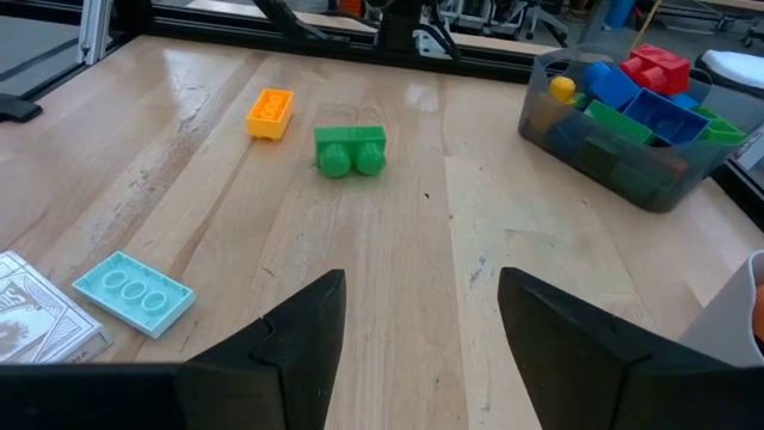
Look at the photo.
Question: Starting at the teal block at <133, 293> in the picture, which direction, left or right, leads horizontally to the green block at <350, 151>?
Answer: Right

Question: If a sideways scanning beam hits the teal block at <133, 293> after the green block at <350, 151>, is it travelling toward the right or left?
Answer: Left

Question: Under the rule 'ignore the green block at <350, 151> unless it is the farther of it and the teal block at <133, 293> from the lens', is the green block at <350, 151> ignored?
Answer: No

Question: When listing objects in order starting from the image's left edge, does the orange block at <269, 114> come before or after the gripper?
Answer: Before

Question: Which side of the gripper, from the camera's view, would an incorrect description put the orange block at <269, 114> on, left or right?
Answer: Right

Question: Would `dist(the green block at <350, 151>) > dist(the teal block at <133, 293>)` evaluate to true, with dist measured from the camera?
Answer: Yes

